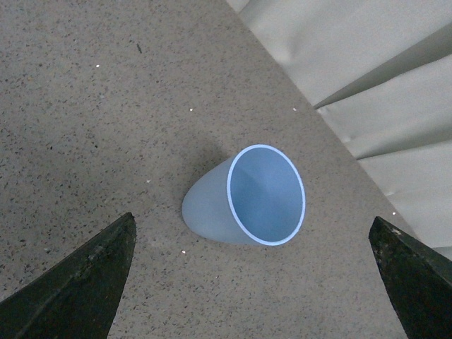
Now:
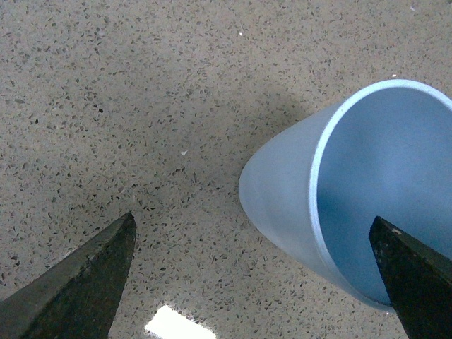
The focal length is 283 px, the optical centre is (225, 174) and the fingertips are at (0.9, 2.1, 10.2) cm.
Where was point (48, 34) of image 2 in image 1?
[66, 92]
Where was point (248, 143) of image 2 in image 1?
[190, 179]
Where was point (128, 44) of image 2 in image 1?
[119, 106]
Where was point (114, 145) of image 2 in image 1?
[103, 170]
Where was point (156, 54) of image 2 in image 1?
[136, 115]
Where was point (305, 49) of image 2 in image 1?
[230, 125]
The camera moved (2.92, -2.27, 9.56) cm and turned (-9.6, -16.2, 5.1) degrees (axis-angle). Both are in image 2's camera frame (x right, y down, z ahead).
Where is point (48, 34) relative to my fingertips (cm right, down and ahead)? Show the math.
In image 1: (66, 92)
Lens distortion: small
Corrected for the turn = (66, 92) rotated by (9.6, 16.2, -5.1) degrees = (145, 61)
Shift in x = 145 - 48 = 97 px
Pixels from centre = 145 - 225 = -80 px
Depth = (focal length · move right - pixels from centre · move ahead) / shift = (283 · 2.92 - (-80) · 9.56) / 97 = (826.36 - (-764.8)) / 97 = 1591.16 / 97 = 16.4 cm
Right of the camera ≈ -10.4 cm
Down from the camera ≈ -8.2 cm
Offset = (right, down, depth) - fingertips = (-10.4, -8.2, 16.4) - (0.9, 2.1, 10.2) = (-11.3, -10.3, 6.2) cm
Is that point where the fingertips would close? no
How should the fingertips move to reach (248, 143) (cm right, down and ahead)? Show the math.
In image 1: (190, 179)
Lens distortion: small
Corrected for the turn = (190, 179) rotated by (9.6, 16.2, -5.1) degrees = (269, 130)
Shift in x = 269 - 248 = 21 px
Pixels from centre = 269 - 225 = 44 px
Depth = (focal length · move right - pixels from centre · move ahead) / shift = (283 · 2.92 - 44 · 9.56) / 21 = (826.36 - 420.64) / 21 = 405.72 / 21 = 19.3 cm
Right of the camera = (x - centre x) · depth / focal length = (248 - 225) · 19.3 / 283 = 1.6 cm
Down from the camera = (y - centre y) · depth / focal length = (143 - 174) · 19.3 / 283 = -2.1 cm
Offset = (right, down, depth) - fingertips = (1.6, -2.1, 19.3) - (0.9, 2.1, 10.2) = (0.7, -4.2, 9.1) cm
Is that point where the fingertips would close? no
